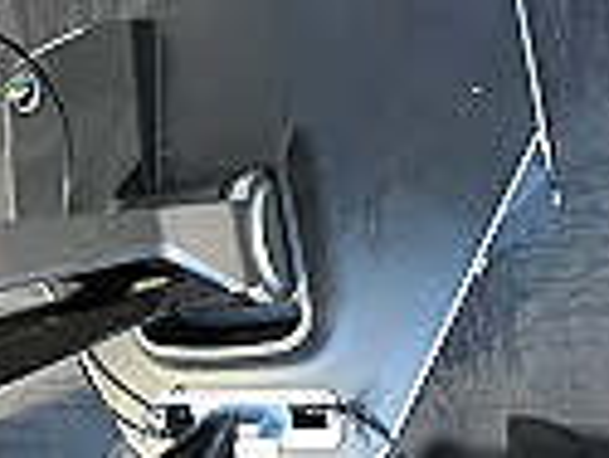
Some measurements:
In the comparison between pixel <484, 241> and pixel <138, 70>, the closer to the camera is pixel <484, 241>.
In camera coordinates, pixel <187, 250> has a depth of 30.4 cm.
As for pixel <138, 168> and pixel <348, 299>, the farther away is pixel <138, 168>.
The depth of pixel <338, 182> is 45.3 cm.
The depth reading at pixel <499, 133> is 39.3 cm.
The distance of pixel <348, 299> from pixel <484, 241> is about 14.6 cm.
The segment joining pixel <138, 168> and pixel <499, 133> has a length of 41.4 cm.
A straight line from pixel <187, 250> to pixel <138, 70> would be 33.8 cm long.
